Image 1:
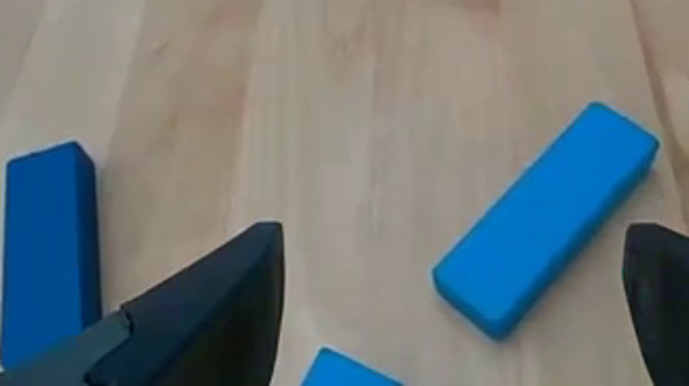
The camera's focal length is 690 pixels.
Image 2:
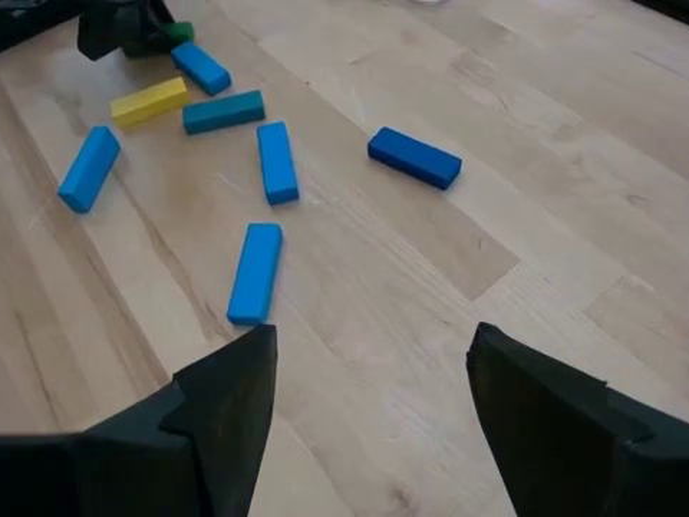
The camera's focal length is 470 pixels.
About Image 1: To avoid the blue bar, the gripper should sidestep left.
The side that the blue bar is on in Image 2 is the left.
